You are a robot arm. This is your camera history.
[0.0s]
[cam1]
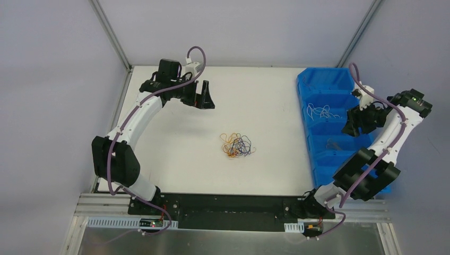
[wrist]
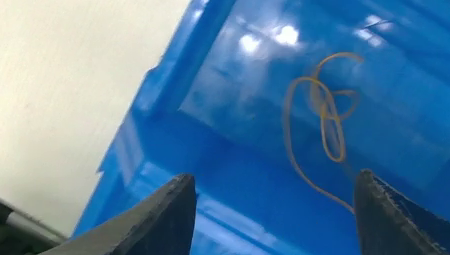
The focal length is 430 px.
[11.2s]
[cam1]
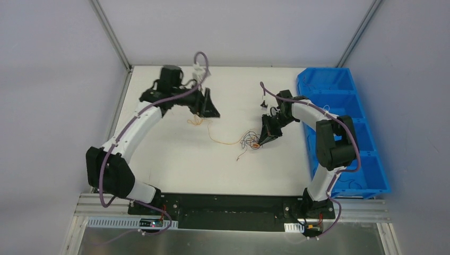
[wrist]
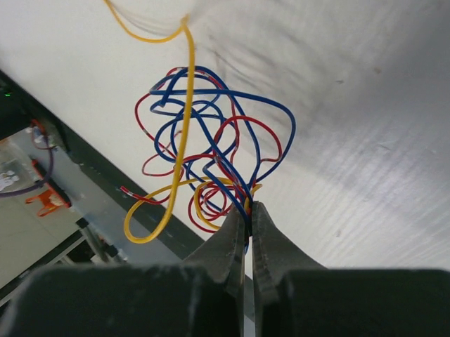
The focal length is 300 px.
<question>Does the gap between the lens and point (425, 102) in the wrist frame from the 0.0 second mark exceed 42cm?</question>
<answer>No</answer>
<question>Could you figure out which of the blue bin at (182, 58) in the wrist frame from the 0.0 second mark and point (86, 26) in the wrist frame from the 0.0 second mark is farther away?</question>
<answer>Point (86, 26) in the wrist frame from the 0.0 second mark is more distant.</answer>
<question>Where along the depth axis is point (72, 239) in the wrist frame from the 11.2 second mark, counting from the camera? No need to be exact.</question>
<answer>Somewhere near 267cm.</answer>
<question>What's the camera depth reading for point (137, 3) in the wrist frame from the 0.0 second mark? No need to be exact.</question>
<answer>It's roughly 34cm from the lens.</answer>
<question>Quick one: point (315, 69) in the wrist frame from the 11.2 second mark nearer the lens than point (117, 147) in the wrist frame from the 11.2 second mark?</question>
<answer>Yes</answer>
